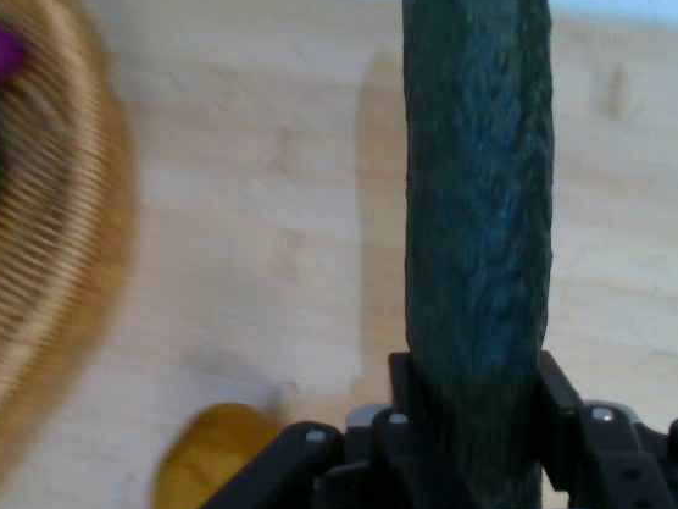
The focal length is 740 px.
Operator: How far does the camera sit from the point near (250, 256)? Roughly is fine.
Robot: 0.34 meters
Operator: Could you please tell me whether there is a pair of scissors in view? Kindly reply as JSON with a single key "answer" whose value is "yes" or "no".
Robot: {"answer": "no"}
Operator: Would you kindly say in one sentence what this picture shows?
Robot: It shows a dark green cucumber held between the jaws of a black gripper over a light wooden surface, with part of a woven basket and a yellow-orange object nearby.
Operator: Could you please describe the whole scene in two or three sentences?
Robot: A black gripper holds a long, dark green cucumber upright in the view, above a pale wooden surface. A woven basket with something purple in it is partly visible on the left, and a rounded yellow-orange object sits near the bottom, partly hidden by the gripper.
Operator: Find the distance between the cucumber near (478, 242) and the camera. Roughly is fine.
Robot: 0.15 meters
